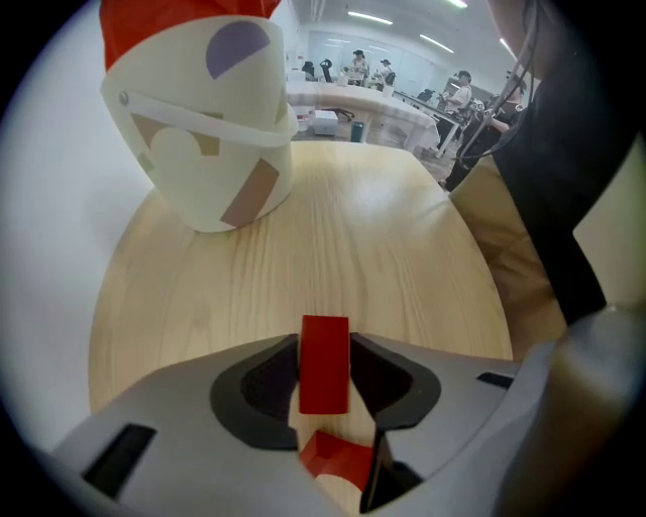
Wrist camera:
[INFO] depth reading for the small red rectangular toy block at (324, 369): 0.082 m
[INFO] pixel (212, 243) z distance from camera: 0.160 m
[INFO] pixel (211, 187) depth value: 0.119 m
[INFO] pixel (333, 386) vs pixel (215, 374) closest: pixel (215, 374)
